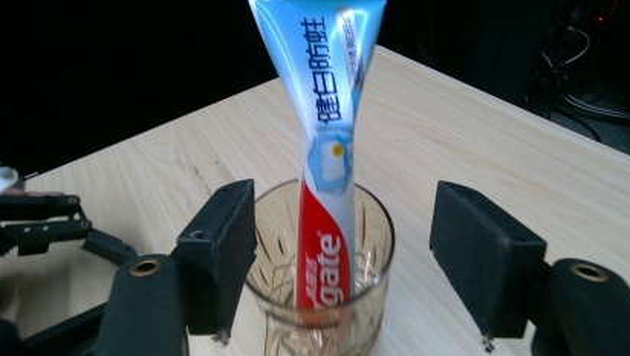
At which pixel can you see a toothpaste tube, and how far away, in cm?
[329,139], 13.4 cm

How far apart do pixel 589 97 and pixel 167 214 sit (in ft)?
5.57

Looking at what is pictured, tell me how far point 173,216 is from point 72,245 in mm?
93

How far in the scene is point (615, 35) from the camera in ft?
4.16

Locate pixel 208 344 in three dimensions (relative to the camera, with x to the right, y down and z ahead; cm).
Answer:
(-7.3, 11.4, 22.5)

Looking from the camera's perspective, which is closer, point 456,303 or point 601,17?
point 456,303

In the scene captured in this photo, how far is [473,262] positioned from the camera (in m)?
0.08

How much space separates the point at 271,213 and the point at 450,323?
0.14m

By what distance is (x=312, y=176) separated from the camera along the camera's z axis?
0.451ft

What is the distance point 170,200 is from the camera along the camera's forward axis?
0.33 m

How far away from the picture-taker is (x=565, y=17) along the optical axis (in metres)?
1.17

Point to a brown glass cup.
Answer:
[369, 312]

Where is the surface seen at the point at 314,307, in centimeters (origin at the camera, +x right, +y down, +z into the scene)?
(0.0, 5.7, 14.6)

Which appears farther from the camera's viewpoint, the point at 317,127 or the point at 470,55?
the point at 470,55

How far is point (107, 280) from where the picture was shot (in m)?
0.27

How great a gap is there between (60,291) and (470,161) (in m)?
0.38

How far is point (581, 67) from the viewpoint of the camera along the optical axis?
4.232ft

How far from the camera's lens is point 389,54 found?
1.622 ft

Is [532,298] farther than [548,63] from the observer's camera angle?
No
